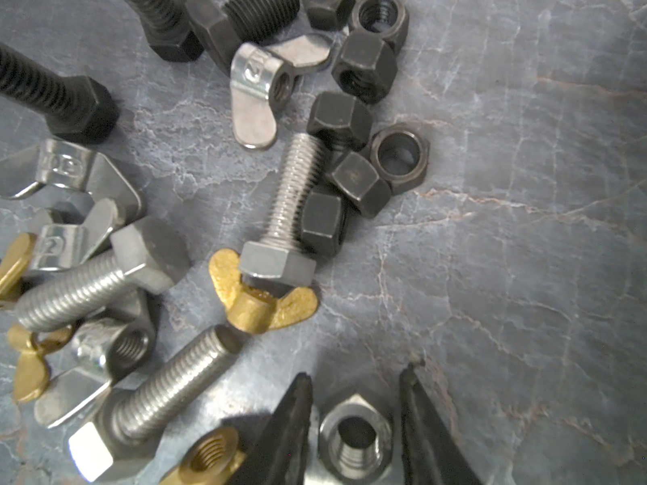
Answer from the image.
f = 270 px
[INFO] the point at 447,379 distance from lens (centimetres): 9.5
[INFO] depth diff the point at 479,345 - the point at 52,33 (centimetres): -5.0
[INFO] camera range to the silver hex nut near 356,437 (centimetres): 9.9
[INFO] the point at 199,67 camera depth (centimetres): 12.5
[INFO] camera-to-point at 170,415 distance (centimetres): 10.2
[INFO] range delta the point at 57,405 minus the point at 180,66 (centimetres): -2.1
